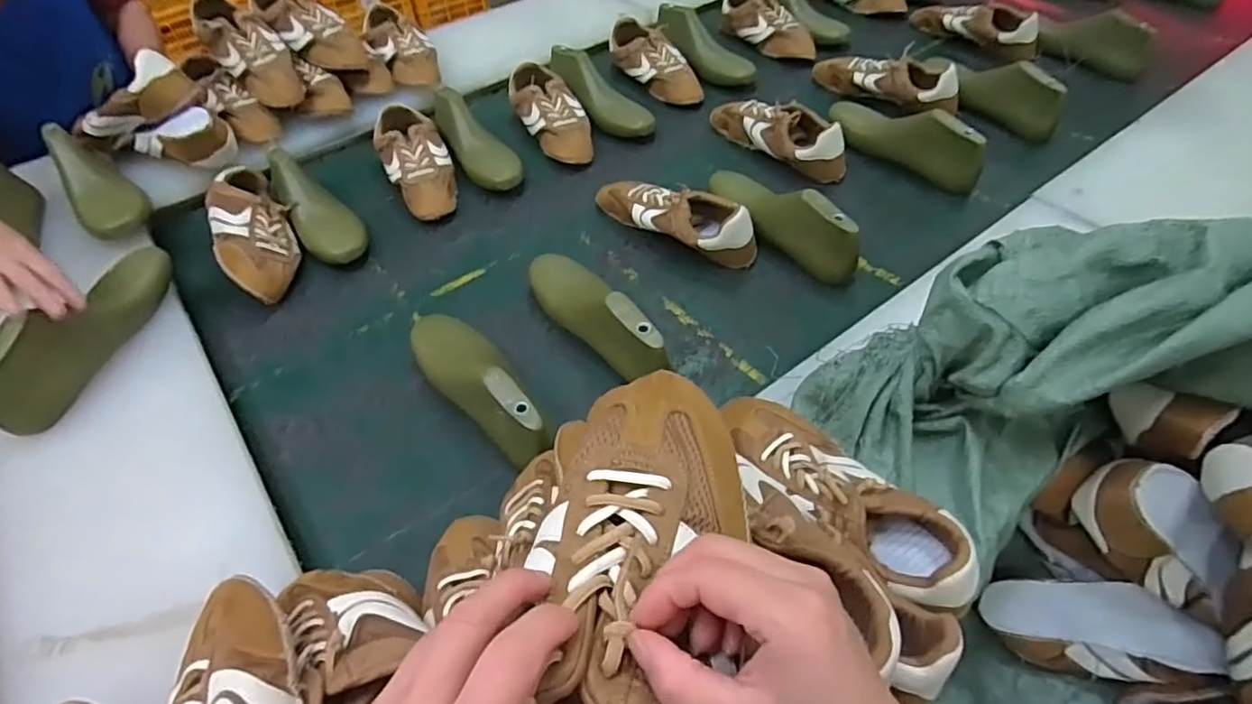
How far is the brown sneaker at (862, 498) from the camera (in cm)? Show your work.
Opposite edges: (730, 400), (972, 602)
Physical span across the line of sight ≈ 28.4 cm
Apparent span = sqrt((972 - 730)^2 + (602 - 400)^2) = 315 px
Focal length ≈ 620 px
Distance = focal length * physical span / apparent span = 620 * 28.4 / 315 = 55.9 cm
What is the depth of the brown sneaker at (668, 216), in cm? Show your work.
Opposite edges: (600, 188), (756, 252)
Physical span across the line of sight ≈ 24.3 cm
Apparent span = sqrt((756 - 600)^2 + (252 - 188)^2) = 169 px
Distance = focal length * physical span / apparent span = 620 * 24.3 / 169 = 89.1 cm
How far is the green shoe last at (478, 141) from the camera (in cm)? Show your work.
Opposite edges: (434, 90), (521, 183)
Physical span across the line of sight ≈ 21.0 cm
Apparent span = sqrt((521 - 434)^2 + (183 - 90)^2) = 127 px
Distance = focal length * physical span / apparent span = 620 * 21.0 / 127 = 102.5 cm
